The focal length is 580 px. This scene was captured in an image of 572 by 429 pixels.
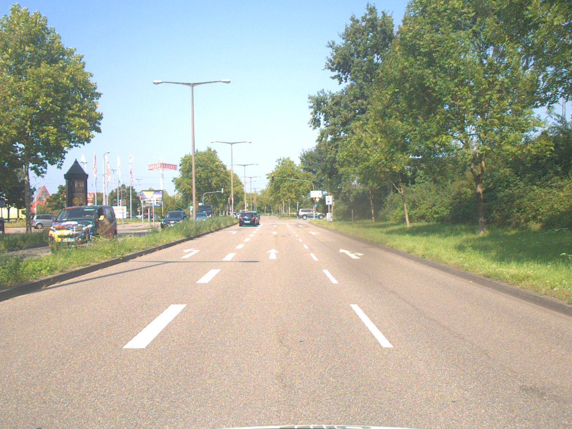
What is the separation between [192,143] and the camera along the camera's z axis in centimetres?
3988

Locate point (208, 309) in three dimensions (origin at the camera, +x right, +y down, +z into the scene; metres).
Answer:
(-1.22, 1.42, 9.06)

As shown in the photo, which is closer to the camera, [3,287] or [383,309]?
[383,309]

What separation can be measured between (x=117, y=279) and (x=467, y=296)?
25.0 ft

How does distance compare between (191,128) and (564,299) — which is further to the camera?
(191,128)

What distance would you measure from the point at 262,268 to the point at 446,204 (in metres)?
24.3

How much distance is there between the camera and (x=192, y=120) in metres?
39.9

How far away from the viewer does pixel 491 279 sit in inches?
468

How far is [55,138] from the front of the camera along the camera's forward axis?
32.9 meters

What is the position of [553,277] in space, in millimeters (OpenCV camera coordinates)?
(4999, 1127, 10717)

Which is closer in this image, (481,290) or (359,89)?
(481,290)

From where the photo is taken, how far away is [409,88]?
22.7 meters

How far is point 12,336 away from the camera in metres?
7.13

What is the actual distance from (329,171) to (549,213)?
1622 inches

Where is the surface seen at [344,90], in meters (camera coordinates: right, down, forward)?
(6.05, -12.31, 59.90)

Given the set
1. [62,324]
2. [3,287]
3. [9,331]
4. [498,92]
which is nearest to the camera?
[9,331]

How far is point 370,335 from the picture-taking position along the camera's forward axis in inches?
285

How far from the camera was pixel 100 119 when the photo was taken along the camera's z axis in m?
35.2

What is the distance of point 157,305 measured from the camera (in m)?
9.38

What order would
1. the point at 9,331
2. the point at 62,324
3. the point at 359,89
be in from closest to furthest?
the point at 9,331, the point at 62,324, the point at 359,89

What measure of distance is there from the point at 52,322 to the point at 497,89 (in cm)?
1911

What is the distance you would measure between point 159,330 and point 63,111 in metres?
30.1

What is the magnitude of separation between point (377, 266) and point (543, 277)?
5.92 meters
